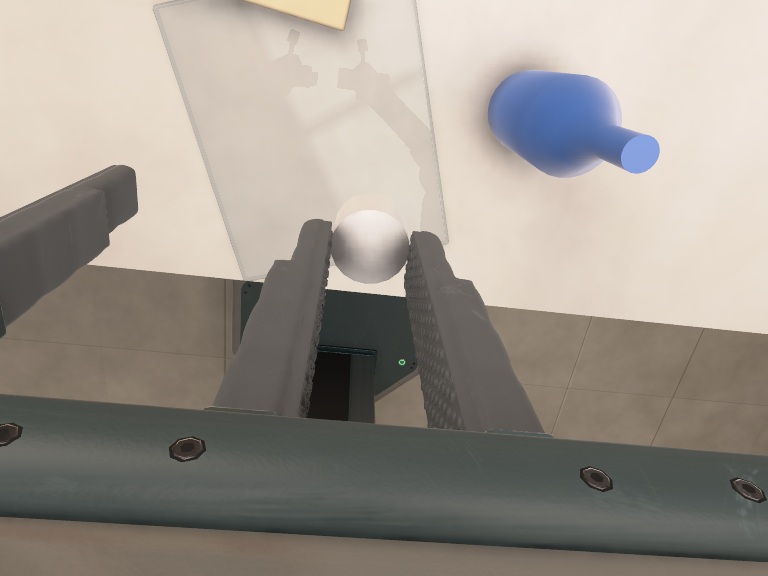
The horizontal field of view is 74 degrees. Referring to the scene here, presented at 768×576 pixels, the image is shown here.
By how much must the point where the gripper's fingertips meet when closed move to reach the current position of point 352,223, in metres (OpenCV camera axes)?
(-0.006, -0.011, -0.009)

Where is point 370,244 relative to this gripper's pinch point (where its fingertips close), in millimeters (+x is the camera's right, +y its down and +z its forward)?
(1, -3, -10)

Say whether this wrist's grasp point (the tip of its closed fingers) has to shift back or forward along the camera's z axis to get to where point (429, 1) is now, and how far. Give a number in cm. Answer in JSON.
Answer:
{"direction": "forward", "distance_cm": 42.9}

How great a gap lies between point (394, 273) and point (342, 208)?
3.7cm

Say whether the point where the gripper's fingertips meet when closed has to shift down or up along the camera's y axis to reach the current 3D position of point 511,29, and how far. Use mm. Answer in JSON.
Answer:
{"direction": "up", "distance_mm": 318}

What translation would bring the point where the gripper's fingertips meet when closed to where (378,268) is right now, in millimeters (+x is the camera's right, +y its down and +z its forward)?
(4, 6, -5)

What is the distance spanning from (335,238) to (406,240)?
0.093 ft

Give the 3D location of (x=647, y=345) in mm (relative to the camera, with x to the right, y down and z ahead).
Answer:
(908, 198, 1754)

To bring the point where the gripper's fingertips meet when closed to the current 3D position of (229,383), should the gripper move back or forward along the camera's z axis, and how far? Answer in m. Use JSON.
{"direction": "back", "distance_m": 0.107}

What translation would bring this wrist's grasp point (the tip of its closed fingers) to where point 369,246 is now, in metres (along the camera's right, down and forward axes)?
(0.000, -0.002, -0.010)

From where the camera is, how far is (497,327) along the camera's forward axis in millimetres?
1700

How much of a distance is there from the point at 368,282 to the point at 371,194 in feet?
0.13

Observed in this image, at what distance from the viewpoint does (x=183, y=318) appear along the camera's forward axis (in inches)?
64.62

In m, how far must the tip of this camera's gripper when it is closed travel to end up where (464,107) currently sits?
0.55

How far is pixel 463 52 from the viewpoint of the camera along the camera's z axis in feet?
2.17

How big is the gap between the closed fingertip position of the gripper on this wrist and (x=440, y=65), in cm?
54.4

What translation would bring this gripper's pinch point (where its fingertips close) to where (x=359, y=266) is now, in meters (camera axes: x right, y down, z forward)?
(-0.004, 0.006, -0.005)

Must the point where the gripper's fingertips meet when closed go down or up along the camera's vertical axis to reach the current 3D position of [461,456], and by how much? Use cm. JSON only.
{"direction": "down", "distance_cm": 3.9}

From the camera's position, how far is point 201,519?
6.1 cm

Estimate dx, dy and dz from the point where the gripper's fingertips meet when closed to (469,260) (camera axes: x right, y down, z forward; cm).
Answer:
(13.9, -2.8, 58.1)
